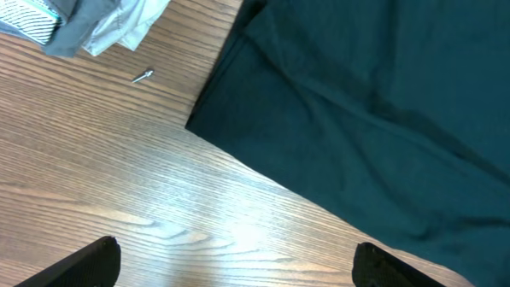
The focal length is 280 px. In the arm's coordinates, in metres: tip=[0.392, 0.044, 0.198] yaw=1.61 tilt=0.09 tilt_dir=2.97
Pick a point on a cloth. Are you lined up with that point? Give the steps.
Cloth: at (354, 101)
Going straight down, the gripper lands at: (234, 115)
Gap right in the picture ≈ 0.122 m
Gap up in the picture ≈ 0.016 m
Picture right, in the arm's axes = (cos(yaw), sin(yaw)) = (cos(1.61), sin(1.61)) = (-0.039, 0.999)
Picture up, in the arm's axes = (-sin(yaw), cos(yaw)) = (-0.999, -0.039)
Move = gap right × picture right + gap up × picture up = 0.122 × (-0.039, 0.999) + 0.016 × (-0.999, -0.039) = (-0.021, 0.121) m
Goal = tip + move = (0.392, 0.044) + (-0.021, 0.121) = (0.371, 0.165) m
Distance to move = √((-0.021)² + 0.121²) = 0.123 m
Lined up (within 0.02 m)? 0.123 ≥ 0.02, so no
